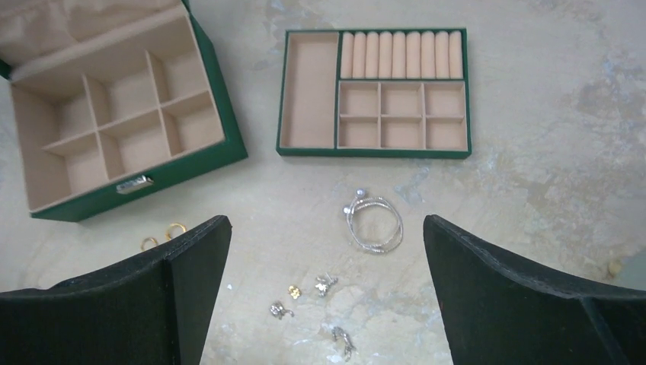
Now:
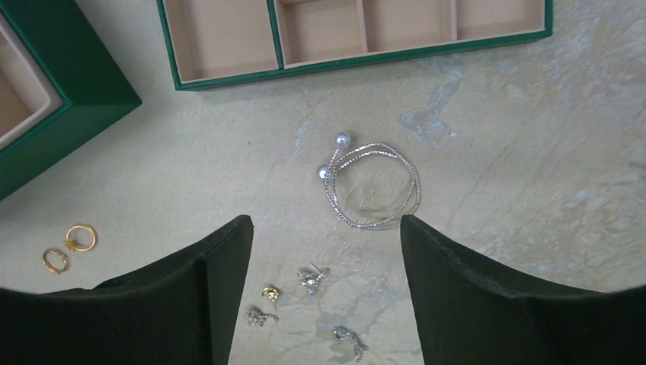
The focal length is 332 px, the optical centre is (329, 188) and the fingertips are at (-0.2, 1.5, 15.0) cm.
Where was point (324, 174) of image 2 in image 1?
[346, 210]
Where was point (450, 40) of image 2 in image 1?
[422, 148]
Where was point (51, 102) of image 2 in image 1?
[223, 137]
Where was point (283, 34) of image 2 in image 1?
[339, 132]
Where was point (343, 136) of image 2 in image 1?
[361, 190]
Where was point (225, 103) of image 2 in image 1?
[296, 164]
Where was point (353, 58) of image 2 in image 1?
[372, 149]
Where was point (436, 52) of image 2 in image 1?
[415, 154]
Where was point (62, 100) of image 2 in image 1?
[226, 139]
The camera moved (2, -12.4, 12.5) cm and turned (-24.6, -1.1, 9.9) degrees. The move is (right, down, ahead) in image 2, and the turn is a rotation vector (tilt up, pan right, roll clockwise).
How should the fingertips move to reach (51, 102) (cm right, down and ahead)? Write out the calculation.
In image 1: (223, 137)
Lens distortion: small
With the camera's turn undone = (223, 137) rotated by (24.6, 1.1, -9.9) degrees = (191, -5)
Parallax in x = 191 − 51 = 140 px
Pixels from centre = 191 − 329 = -138 px
Depth = (focal length × move right − pixels from centre × move ahead) ÷ parallax = (332 × 2 − (-138) × 12.5) ÷ 140 = (664 − (-1725)) ÷ 140 = 2389 ÷ 140 = 17.1 cm
Right of the camera ≈ -14.6 cm
Down from the camera ≈ -4.5 cm
From the fingertips = (right, down, depth) − fingertips = (-14.6, -4.5, 17.1) − (-0.2, 1.5, 15.0) = (-14.4, -6.0, 2.1) cm
Is that point where the fingertips would close? no
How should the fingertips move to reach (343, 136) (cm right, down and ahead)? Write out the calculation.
In image 1: (361, 190)
Lens distortion: small
With the camera's turn undone = (361, 190) rotated by (24.6, 1.1, -9.9) degrees = (358, 32)
Parallax in y = 32 − 136 = -104 px
Pixels from centre = 32 − 188 = -156 px
Depth = (focal length × move down − pixels from centre × move ahead) ÷ parallax = (332 × (-12.4) − (-156) × 12.5) ÷ (-104) = (-4116.8 − (-1950)) ÷ (-104) = -2166.8 ÷ (-104) = 20.8 cm
Right of the camera = (x − centre x) × depth ÷ focal length = (343 − 329) × 20.8 ÷ 332 = 0.9 cm
Down from the camera = (y − centre y) × depth ÷ focal length = (136 − 188) × 20.8 ÷ 332 = -3.3 cm
From the fingertips = (right, down, depth) − fingertips = (0.9, -3.3, 20.8) − (-0.2, 1.5, 15.0) = (1.1, -4.8, 5.8) cm
Is that point where the fingertips would close? no
